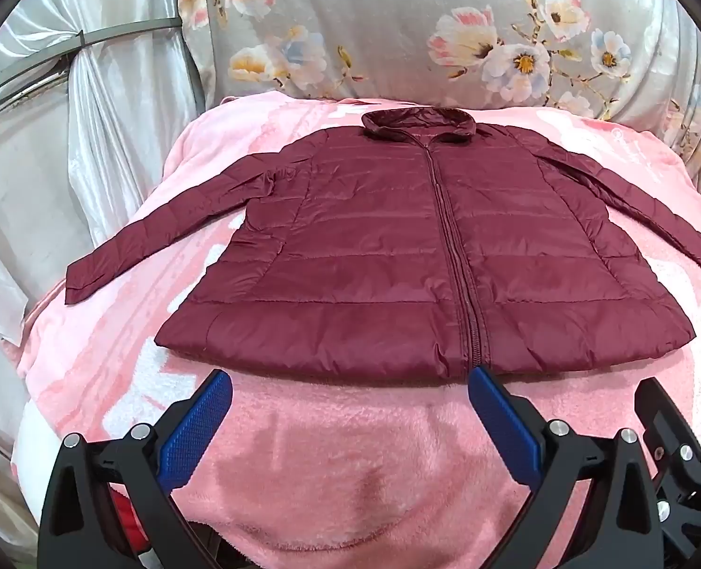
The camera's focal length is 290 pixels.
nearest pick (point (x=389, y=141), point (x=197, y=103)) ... point (x=389, y=141)
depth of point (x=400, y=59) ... 56.1 centimeters
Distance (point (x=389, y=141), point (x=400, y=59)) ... 31.9 centimeters
